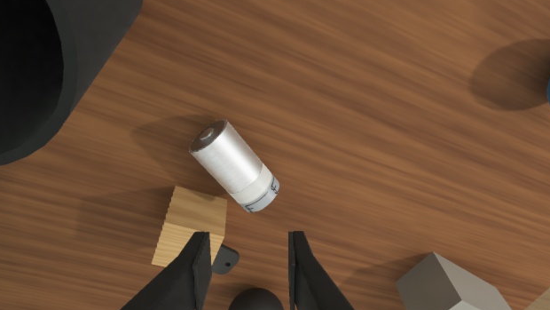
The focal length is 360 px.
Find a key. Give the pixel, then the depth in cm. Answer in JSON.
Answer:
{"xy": [224, 260], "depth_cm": 25.2}

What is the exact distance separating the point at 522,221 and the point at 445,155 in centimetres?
9.3

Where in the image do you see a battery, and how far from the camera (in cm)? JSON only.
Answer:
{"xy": [234, 165], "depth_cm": 18.7}

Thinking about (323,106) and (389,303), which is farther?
(389,303)

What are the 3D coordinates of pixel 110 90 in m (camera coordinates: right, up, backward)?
(-0.086, 0.034, -0.187)

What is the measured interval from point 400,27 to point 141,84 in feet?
0.45

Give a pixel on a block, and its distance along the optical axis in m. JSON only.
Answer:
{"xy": [447, 290], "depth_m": 0.242}

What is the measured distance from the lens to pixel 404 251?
0.26m

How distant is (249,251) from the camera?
25.4 cm

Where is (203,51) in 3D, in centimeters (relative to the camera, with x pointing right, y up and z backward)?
(-3.6, 5.2, -18.0)

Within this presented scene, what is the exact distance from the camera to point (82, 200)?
222 millimetres

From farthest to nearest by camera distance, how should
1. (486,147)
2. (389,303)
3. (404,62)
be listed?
(389,303) → (486,147) → (404,62)

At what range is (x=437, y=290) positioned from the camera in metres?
0.25

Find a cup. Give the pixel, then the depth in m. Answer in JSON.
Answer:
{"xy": [42, 63], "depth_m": 0.136}

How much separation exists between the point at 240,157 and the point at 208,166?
0.058ft

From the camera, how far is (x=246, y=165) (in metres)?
0.19

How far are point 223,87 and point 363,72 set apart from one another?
7.6cm

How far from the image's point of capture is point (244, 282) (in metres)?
0.27

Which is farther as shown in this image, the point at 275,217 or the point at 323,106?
the point at 275,217

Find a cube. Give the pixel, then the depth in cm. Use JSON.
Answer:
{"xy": [188, 220], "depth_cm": 20.0}

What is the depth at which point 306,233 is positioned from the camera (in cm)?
24.8

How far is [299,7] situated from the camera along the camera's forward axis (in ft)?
0.56
